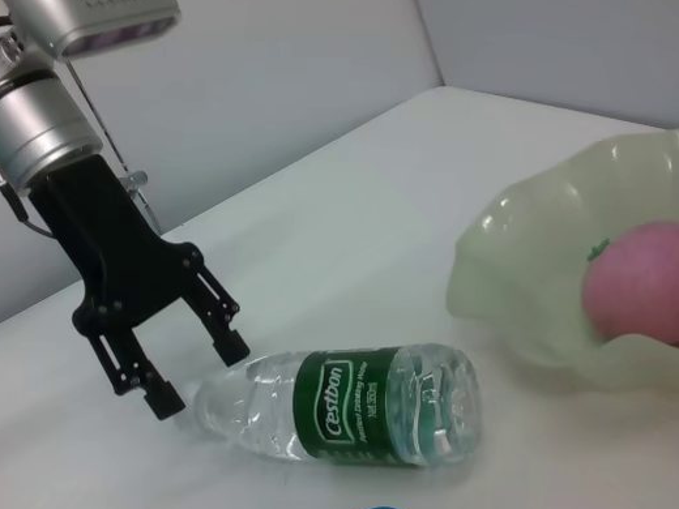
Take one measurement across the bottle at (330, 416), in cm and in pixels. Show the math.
Physical size ≈ 5.6 cm
Edges: (330, 351), (330, 460)
Size in pixels = 460 - 351 = 109 px
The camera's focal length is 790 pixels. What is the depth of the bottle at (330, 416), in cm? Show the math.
Distance from the camera = focal length · physical size / size in pixels = 790 · 5.6 / 109 = 40.6 cm
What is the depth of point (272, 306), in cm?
61.8
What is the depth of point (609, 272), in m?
0.401
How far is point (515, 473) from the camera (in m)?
0.384
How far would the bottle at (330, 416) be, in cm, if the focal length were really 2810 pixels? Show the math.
Distance from the camera = focal length · physical size / size in pixels = 2810 · 5.6 / 109 = 144.4 cm
